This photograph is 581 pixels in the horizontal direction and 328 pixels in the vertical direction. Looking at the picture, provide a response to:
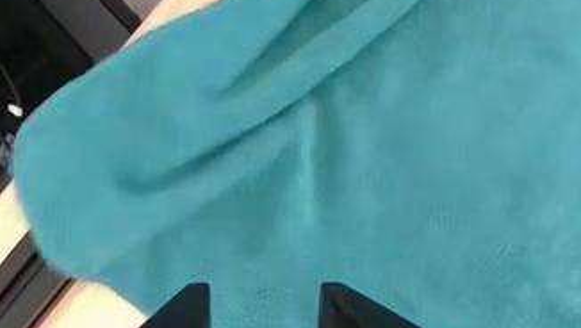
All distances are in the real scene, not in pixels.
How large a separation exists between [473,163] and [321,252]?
0.211 feet

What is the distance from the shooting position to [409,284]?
21.4 centimetres

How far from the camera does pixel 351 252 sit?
0.216 meters

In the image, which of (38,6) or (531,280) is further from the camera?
(38,6)

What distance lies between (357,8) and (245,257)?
0.102 m

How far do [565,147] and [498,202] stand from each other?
0.107 feet

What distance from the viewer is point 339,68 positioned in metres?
0.228

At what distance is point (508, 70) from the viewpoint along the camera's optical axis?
0.754 ft

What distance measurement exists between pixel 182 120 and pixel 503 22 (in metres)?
0.126

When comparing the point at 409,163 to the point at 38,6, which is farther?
the point at 38,6

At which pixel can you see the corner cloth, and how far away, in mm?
[91, 175], 208 mm

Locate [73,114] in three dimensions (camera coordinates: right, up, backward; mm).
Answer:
(-80, 18, -206)

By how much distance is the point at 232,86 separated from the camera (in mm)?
219

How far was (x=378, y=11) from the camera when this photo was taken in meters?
0.225

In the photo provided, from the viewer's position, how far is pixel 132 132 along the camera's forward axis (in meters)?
0.210

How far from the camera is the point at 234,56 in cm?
21.8

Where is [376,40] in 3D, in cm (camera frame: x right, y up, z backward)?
(3.2, 4.7, -23.0)
